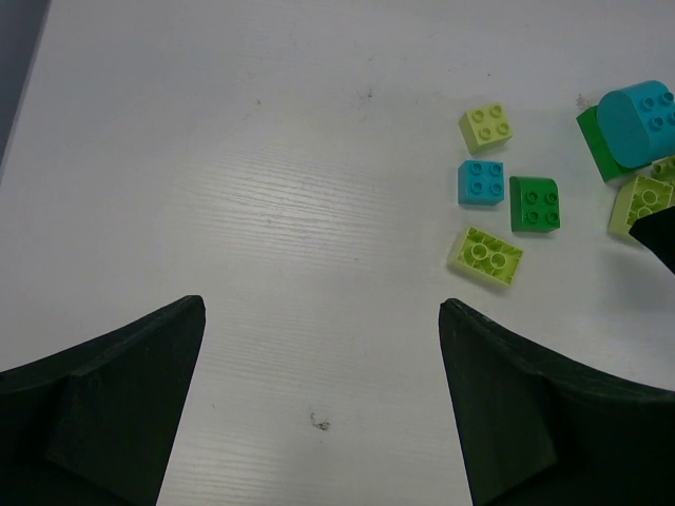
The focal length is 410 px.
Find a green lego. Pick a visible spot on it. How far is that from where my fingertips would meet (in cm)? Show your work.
Where the fingertips would meet: pixel (317, 306), depth ≈ 14.9 cm
Green lego: pixel (535, 202), depth ≈ 32.3 cm
Forward = object depth - fingertip depth = 32.3 - 14.9 = 17.4 cm
Right of the fingertips ≈ 16.5 cm
Down from the fingertips ≈ -6.2 cm
Straight-line distance = √(forward² + right² + down²) = √(17.4² + 16.5² + (-6.2)²) = 24.8 cm
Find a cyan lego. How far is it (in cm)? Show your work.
Position in the image: (636, 115)
Edges: (629, 87), (651, 161)
Size in pixels = √((651 - 629)² + (161 - 87)²) = 77 px
Real size ≈ 5.8 cm
Distance from the camera = focal length · real size / size in pixels = 410 · 5.8 / 77 = 30.9 cm
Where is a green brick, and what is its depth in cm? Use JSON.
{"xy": [645, 195], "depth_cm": 33.5}
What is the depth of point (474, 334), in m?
0.11
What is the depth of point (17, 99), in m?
0.35
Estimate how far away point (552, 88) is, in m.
0.36
